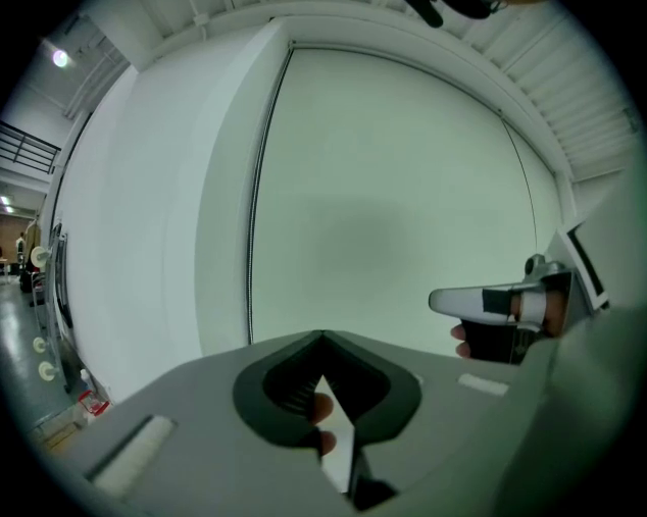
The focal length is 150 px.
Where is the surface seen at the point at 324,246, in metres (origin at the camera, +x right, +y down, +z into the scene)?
(0.001, -0.035, 0.430)

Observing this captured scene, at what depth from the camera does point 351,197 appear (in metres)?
0.44

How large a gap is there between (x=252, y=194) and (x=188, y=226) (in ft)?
0.81

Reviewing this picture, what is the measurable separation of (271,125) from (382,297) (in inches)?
27.03

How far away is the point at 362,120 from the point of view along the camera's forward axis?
17.66 inches

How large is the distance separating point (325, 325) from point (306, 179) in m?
0.44

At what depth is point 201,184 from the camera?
0.23m

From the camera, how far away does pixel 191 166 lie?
22.6 centimetres

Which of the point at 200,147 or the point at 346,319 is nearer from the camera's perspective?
the point at 200,147

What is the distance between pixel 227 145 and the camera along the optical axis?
267 mm

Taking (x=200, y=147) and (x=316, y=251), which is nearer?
(x=200, y=147)

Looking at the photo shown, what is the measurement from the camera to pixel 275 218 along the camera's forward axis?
16.71 inches

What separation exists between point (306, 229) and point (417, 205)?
1.219 ft

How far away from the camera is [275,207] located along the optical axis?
425 millimetres

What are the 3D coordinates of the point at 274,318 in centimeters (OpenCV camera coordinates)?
(-14.4, 17.5, 41.8)

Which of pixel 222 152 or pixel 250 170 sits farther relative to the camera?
pixel 250 170

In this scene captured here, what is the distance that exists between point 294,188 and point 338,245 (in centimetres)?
21.5

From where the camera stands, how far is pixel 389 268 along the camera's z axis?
43.5cm

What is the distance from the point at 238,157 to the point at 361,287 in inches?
19.20

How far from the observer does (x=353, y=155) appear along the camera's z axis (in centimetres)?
44.2

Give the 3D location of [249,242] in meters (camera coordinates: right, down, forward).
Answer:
(-0.216, -0.048, 0.422)
